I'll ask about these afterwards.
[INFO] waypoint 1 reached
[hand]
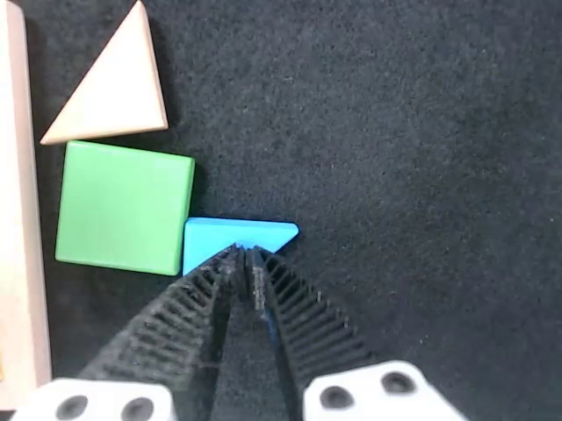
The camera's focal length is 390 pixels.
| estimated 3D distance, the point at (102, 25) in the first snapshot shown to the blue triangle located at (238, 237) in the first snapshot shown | 78 mm |
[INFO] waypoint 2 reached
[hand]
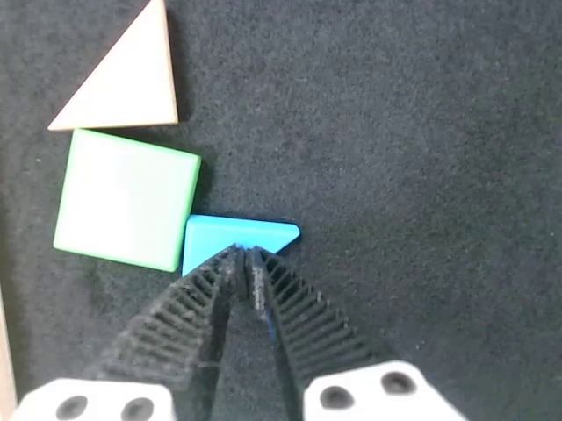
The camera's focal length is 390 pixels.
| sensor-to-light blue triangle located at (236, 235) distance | 118 mm |
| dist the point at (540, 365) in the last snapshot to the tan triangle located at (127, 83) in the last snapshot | 165 mm |
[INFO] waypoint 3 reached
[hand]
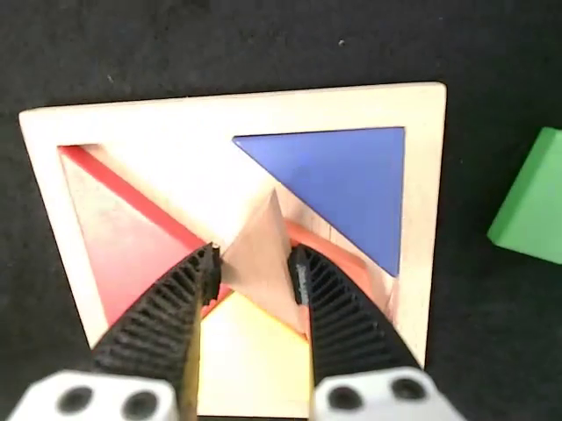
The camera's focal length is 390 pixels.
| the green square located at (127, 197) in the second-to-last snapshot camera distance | 115 mm |
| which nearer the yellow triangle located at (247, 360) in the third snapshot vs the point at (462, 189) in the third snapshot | the point at (462, 189) in the third snapshot |
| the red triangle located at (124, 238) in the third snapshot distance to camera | 134 mm |
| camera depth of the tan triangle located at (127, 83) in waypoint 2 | 114 mm |
